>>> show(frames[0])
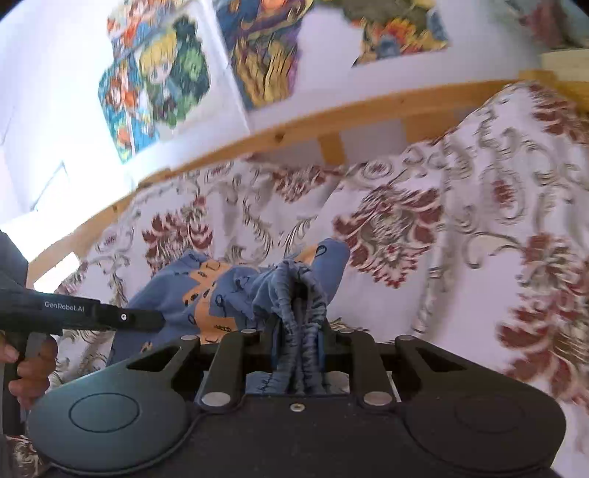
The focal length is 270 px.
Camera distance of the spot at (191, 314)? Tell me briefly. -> Maybe 18.8 cm.
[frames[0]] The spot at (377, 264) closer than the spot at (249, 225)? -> Yes.
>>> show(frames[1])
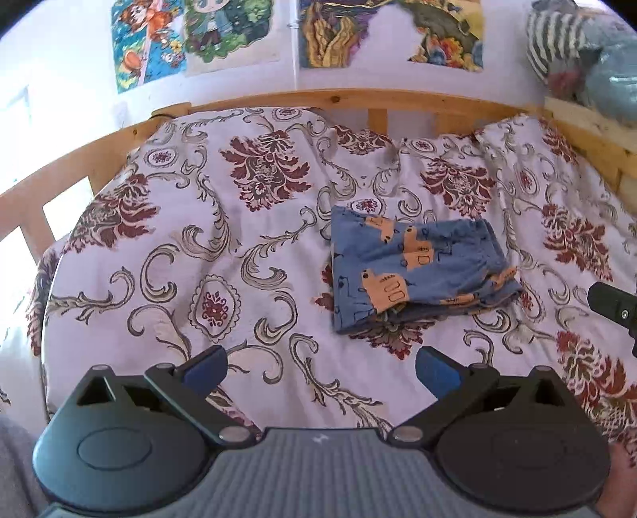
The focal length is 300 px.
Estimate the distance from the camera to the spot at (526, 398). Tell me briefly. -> Depth: 6.3 cm.
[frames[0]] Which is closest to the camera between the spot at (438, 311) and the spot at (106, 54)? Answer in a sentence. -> The spot at (438, 311) is in front.
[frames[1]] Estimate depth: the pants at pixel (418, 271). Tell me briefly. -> Roughly 31.7 cm.
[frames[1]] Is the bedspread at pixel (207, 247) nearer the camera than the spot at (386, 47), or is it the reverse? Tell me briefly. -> The bedspread at pixel (207, 247), it seems.
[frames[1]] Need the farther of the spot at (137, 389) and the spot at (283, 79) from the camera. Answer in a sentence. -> My answer is the spot at (283, 79).
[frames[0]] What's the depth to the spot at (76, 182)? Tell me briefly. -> 96.7 cm or so.
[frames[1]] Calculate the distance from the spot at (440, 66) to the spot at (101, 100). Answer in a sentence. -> That's roughly 102.2 cm.
